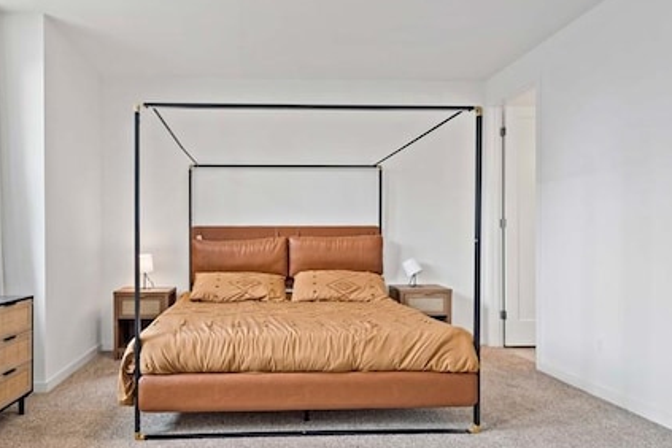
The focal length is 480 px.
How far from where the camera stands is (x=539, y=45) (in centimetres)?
429

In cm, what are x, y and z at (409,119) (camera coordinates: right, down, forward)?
(72, -107, 516)

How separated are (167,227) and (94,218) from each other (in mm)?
686

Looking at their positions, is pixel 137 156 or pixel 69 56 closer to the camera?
pixel 137 156

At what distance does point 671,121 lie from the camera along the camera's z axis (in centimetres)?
305

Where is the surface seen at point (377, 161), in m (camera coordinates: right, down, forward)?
(0.40, -0.64, 5.09)

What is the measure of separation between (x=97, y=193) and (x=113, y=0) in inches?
75.9

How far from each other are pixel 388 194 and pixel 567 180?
65.2 inches

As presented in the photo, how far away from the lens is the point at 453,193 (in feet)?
17.1

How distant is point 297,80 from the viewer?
4.86m

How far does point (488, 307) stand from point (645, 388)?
1884mm

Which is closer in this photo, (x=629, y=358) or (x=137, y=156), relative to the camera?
(x=137, y=156)

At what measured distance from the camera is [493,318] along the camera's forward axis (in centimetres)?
499

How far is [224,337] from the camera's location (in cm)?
258

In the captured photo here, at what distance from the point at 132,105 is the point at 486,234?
147 inches

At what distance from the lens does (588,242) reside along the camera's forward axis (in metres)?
3.71

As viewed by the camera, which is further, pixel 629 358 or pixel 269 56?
pixel 269 56

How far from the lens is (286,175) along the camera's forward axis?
4877 millimetres

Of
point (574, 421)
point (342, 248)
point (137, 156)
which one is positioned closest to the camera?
point (137, 156)

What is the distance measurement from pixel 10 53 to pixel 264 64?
2.05 metres

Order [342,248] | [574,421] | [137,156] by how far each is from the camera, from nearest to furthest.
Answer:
[137,156], [574,421], [342,248]

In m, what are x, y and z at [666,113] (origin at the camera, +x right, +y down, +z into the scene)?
(1.88, -0.63, 3.09)

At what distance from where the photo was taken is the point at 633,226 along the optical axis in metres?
3.31
